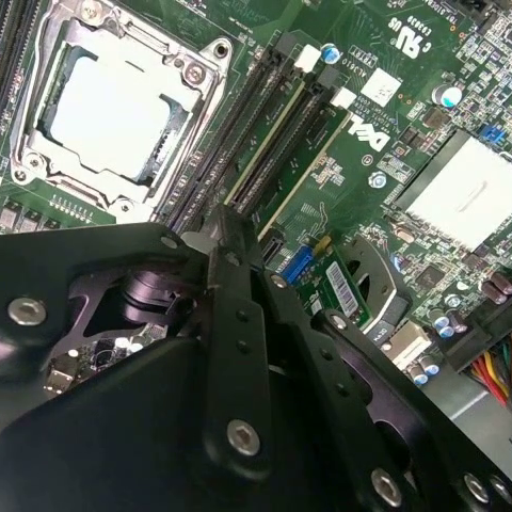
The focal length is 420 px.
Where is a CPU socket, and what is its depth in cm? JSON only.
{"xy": [120, 100], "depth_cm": 17.7}
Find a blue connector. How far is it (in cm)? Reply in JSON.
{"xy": [302, 258], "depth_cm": 21.4}
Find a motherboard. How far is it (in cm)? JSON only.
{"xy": [370, 128], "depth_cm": 18.8}
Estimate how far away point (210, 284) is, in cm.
11.0
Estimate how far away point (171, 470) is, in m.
0.060
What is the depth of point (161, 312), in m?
0.114
